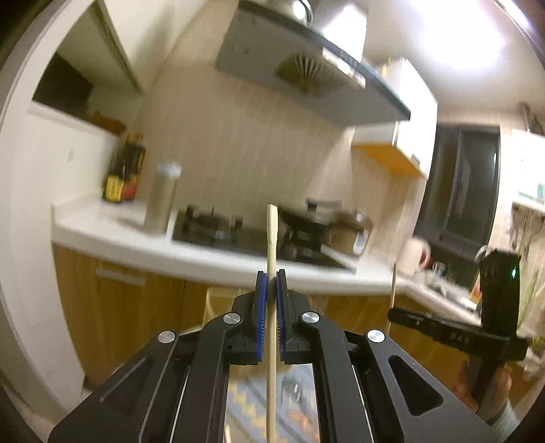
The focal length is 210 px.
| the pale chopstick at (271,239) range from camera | 0.141 m |
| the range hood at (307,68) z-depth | 0.714 m |
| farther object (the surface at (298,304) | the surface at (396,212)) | the surface at (396,212) |
